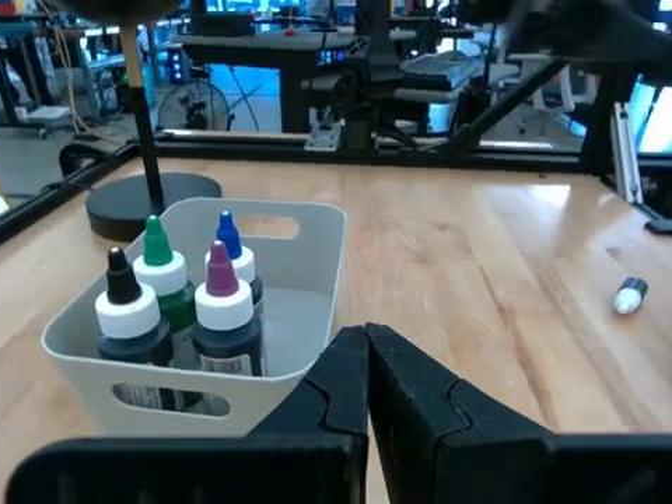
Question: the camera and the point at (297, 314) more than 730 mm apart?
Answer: Nope

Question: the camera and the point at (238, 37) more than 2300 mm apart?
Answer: Nope

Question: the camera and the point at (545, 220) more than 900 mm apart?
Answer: Nope

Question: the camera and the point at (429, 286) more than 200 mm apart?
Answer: Yep

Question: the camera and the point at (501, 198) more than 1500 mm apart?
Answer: Nope

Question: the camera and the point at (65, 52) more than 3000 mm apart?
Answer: Yep

